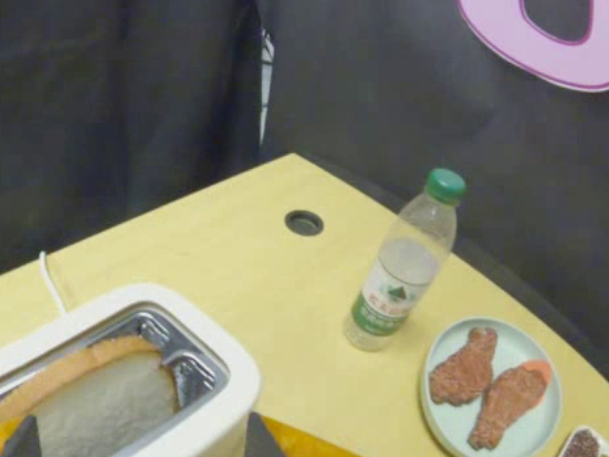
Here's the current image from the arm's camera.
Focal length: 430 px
In the actual world, pixel (177, 423) is how far from pixel (12, 157) (cm)? No need to be exact. Write numbers in words. Answer: Fifty-seven centimetres
In terms of depth, which comes first from the camera: pixel (280, 180) or pixel (352, 373)? Answer: Pixel (352, 373)
Between pixel (470, 81) and pixel (297, 24), which is at greater depth? Answer: Pixel (297, 24)
depth of pixel (12, 157)
(Unit: cm) No need to be exact. Write numbers in words. Answer: Fifty-three centimetres
Depth reading at pixel (170, 367) (cm)? No need to be exact. Write numbers in words. Answer: Twenty-one centimetres
what depth is pixel (177, 423) at
(Unit: cm) No need to be exact. Write numbers in words. Answer: Nineteen centimetres
